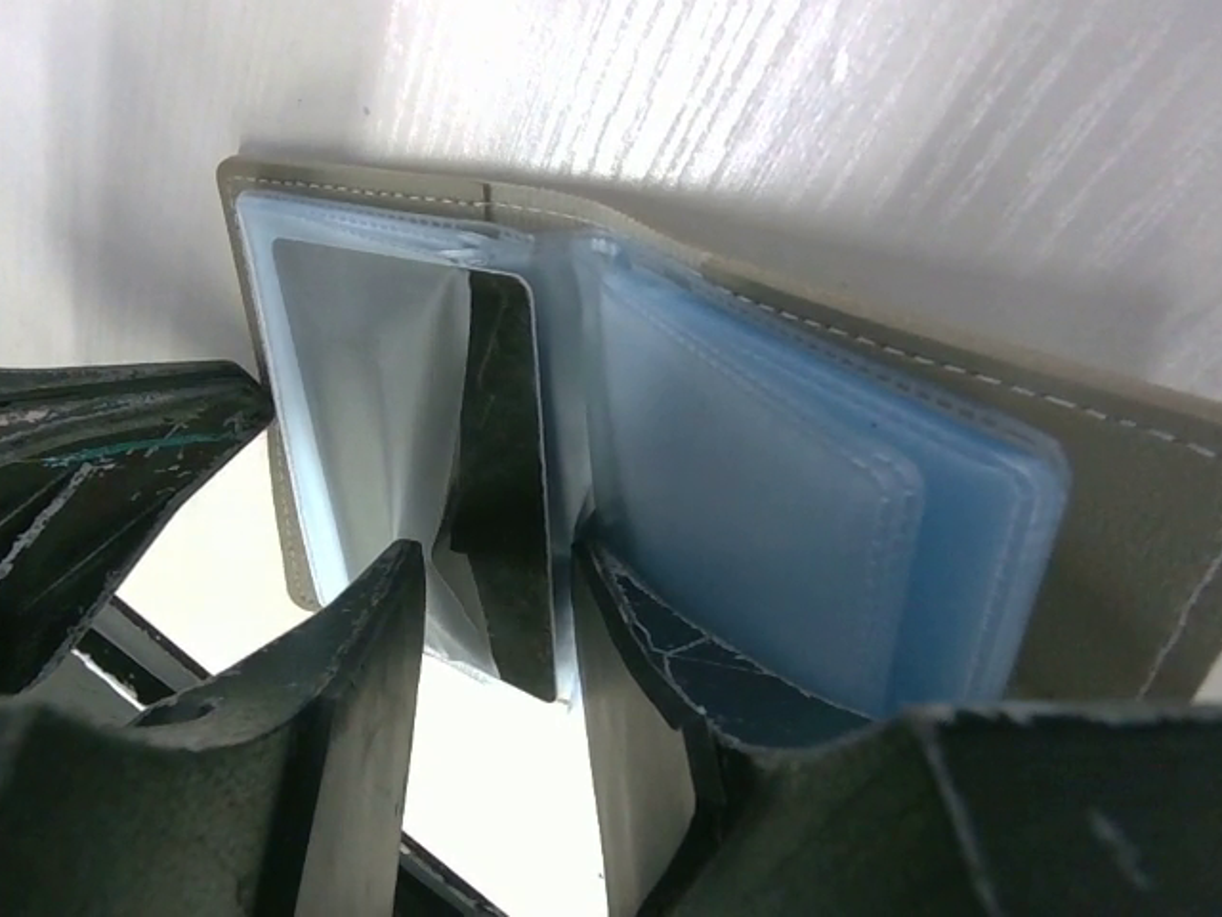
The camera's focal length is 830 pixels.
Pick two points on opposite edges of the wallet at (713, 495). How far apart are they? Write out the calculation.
Actual size: about 15.8 cm
Opposite edges: (256, 347), (1213, 658)
Size in pixels = sqrt((1213 - 256)^2 + (658 - 347)^2) = 1006 px
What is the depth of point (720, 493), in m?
0.117
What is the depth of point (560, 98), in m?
0.120
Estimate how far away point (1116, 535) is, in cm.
10.4
